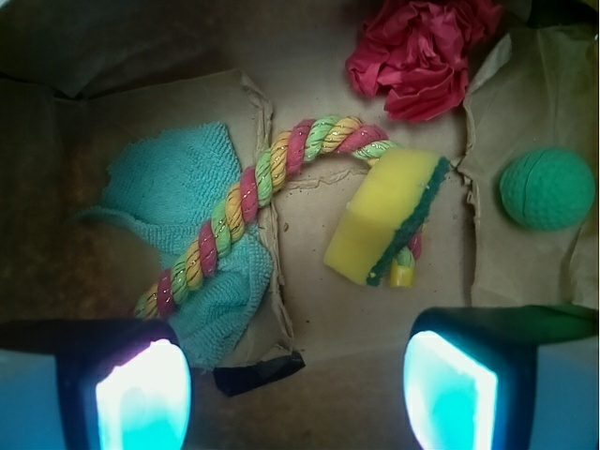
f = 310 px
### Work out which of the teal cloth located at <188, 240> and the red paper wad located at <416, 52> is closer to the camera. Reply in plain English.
The red paper wad, by the look of it.

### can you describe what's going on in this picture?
a gripper with two brightly glowing fingertips is over a surface of worn brown paper or cardboard. a few odds and ends are scattered there, including a multicoloured twisted rope, a cloth, a sponge, a ball and some crumpled paper. nothing seems to be held between the fingers.

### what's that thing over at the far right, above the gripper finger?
it's a green ball with a textured surface.

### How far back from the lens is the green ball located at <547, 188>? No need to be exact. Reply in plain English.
Around 128 mm.

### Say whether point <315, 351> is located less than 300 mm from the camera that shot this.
Yes

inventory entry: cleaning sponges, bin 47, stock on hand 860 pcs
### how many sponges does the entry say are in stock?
860 pcs

